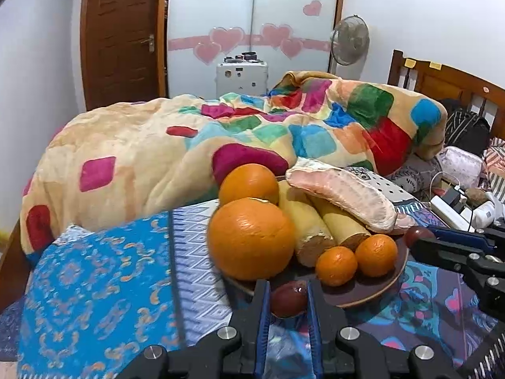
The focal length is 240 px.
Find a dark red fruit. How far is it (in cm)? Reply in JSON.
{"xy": [288, 303], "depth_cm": 12.4}
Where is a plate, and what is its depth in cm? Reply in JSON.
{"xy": [372, 294], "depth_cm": 16.9}
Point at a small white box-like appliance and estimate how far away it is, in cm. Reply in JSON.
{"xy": [242, 76], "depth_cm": 141.7}
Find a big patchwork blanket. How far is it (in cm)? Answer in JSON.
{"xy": [217, 143], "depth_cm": 43.1}
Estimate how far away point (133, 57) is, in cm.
158.0
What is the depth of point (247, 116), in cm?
67.7
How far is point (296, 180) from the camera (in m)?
0.23
